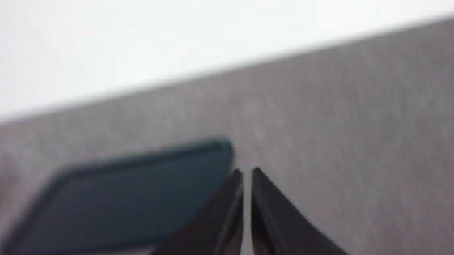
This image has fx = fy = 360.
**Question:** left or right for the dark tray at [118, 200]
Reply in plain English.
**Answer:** To grasp the dark tray at [118, 200], the jaws have to slide left.

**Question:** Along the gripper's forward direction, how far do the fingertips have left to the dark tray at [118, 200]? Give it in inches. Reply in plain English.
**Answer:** The approach depth from the fingertips to the dark tray at [118, 200] is about 10.1in.

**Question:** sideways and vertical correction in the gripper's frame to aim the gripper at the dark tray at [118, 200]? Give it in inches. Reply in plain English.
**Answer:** In the gripper frame, pointing the fingers straight at the dark tray at [118, 200] calls for a shift of 5.9in left and 8.1in down.

